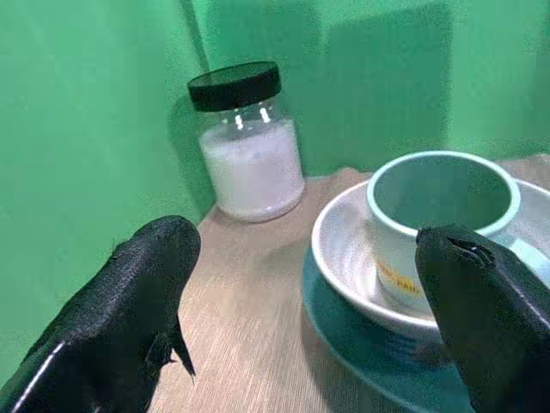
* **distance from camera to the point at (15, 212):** 8.9 in
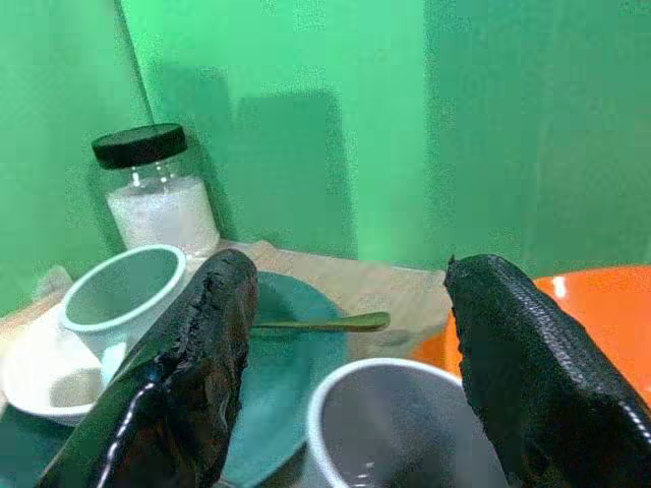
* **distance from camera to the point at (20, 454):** 10.0 in
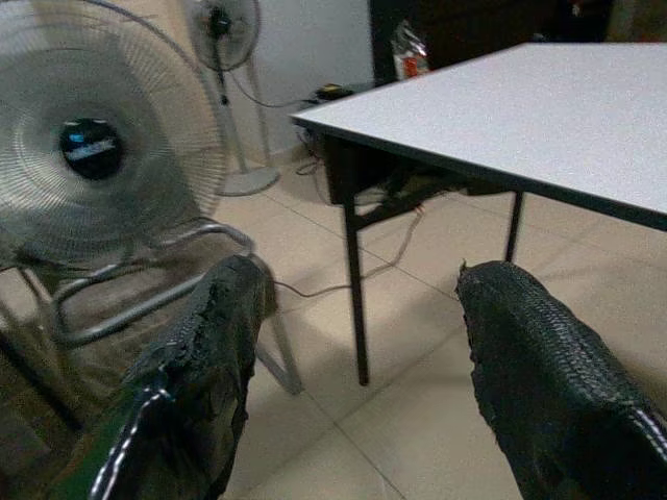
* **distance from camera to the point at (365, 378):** 38.0 in
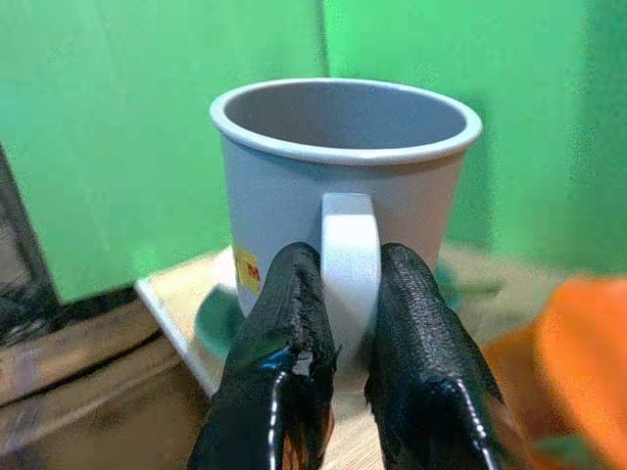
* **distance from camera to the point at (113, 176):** 19.7 in
